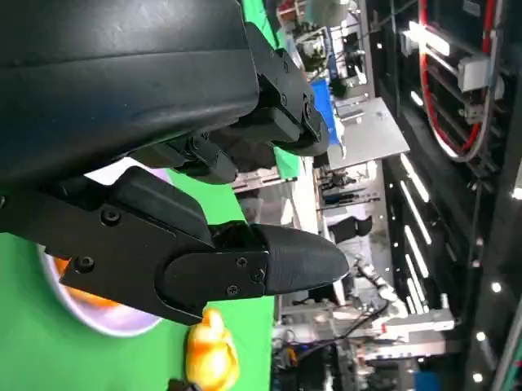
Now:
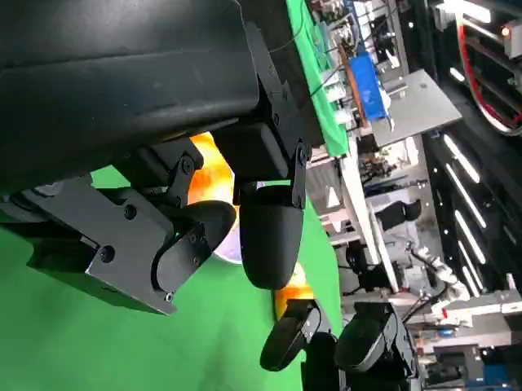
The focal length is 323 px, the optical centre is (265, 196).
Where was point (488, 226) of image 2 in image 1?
[433, 243]
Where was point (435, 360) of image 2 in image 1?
[373, 371]
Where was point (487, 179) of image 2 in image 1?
[435, 199]
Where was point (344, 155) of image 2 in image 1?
[295, 178]
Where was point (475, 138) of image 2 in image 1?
[428, 160]
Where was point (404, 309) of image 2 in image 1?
[347, 323]
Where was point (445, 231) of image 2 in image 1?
[395, 244]
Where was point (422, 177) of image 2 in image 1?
[378, 191]
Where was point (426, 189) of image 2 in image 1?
[381, 203]
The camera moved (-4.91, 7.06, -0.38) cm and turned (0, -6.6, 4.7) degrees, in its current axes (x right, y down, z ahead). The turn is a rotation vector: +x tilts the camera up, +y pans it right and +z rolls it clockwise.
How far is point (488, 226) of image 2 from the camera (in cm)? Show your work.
In image 1: (433, 243)
Lens distortion: small
Without the rotation = (433, 243) rotated by (0, 6.6, -4.7) degrees = (487, 230)
Parallax in y = 230 - 226 = 4 px, too small to triangulate
Depth by eye: about 507.4 cm
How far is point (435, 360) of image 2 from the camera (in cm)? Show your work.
In image 1: (373, 371)
Lens distortion: small
Without the rotation = (373, 371) rotated by (0, 6.6, -4.7) degrees = (431, 368)
Parallax in y = 368 - 360 = 8 px, too small to triangulate
Depth by eye: about 285.9 cm
